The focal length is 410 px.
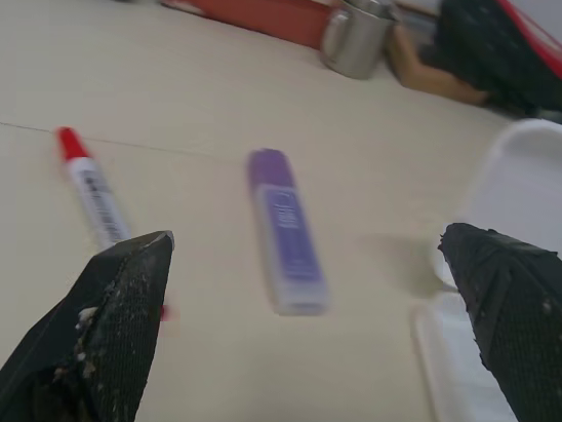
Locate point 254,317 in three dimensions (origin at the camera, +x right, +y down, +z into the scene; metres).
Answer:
(-0.012, 0.049, 0.189)

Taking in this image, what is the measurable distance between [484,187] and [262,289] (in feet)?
0.38

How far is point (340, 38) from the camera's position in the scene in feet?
1.51

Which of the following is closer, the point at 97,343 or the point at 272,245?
the point at 97,343

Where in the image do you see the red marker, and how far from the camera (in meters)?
(94, 197), 0.203 meters

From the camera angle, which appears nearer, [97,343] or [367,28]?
[97,343]

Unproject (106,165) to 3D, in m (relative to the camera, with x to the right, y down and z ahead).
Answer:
(-0.102, -0.026, 0.237)

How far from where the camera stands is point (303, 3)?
1.546 feet

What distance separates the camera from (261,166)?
0.26 metres

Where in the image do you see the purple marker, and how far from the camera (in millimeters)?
(287, 229), 216 millimeters

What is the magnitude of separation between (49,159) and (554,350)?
9.57 inches

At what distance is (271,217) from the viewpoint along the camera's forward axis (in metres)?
0.22

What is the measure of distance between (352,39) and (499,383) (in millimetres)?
444

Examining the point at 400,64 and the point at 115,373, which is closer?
the point at 115,373

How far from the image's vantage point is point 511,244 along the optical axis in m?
0.08

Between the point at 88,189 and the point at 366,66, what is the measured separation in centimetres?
37.1

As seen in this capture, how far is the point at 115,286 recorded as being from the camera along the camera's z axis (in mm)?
68

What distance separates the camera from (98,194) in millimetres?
205

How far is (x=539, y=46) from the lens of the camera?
477 mm
